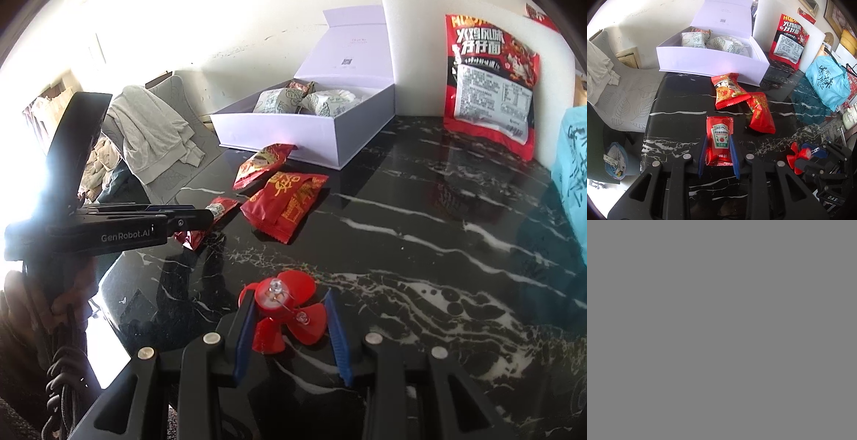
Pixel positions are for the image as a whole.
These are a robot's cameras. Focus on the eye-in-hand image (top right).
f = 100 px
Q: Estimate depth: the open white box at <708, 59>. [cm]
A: Somewhere near 17.0 centimetres.
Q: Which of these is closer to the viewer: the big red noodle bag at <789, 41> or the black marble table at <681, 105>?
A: The black marble table is nearer.
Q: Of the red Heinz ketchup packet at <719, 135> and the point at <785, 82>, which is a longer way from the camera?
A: That's the point at <785, 82>.
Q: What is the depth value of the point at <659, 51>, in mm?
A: Its depth is about 154 millimetres.
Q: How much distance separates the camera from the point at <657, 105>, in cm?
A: Around 14.9 centimetres.
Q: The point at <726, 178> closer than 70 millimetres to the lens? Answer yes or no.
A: No.
